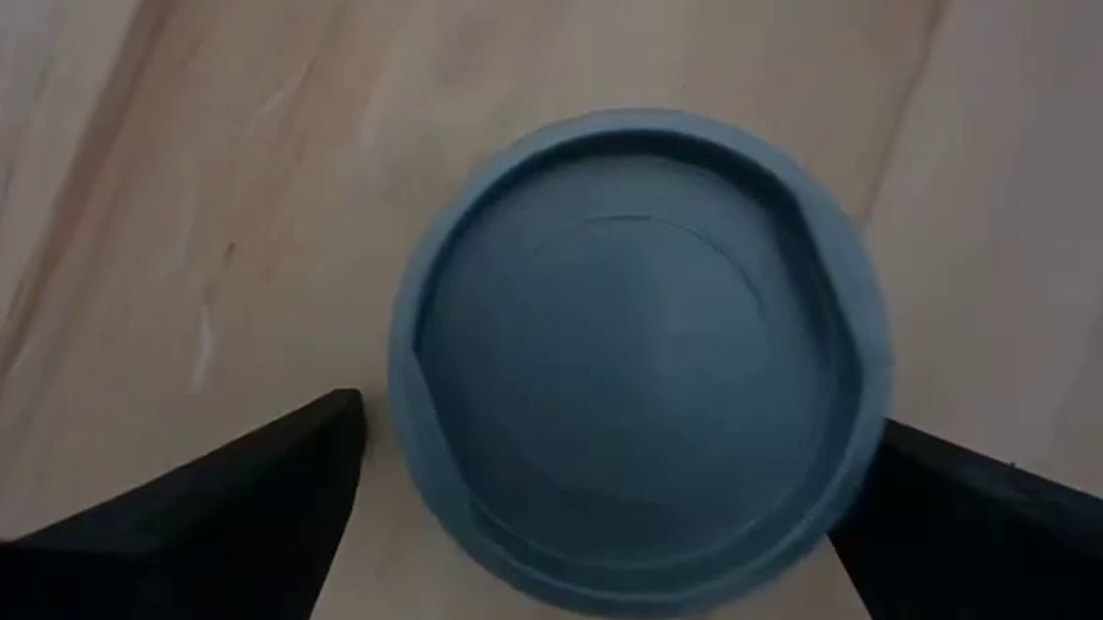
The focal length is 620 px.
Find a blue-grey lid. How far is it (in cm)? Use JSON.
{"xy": [640, 358], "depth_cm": 9.1}
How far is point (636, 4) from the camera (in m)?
0.124
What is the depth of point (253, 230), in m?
0.119
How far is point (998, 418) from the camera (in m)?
0.130
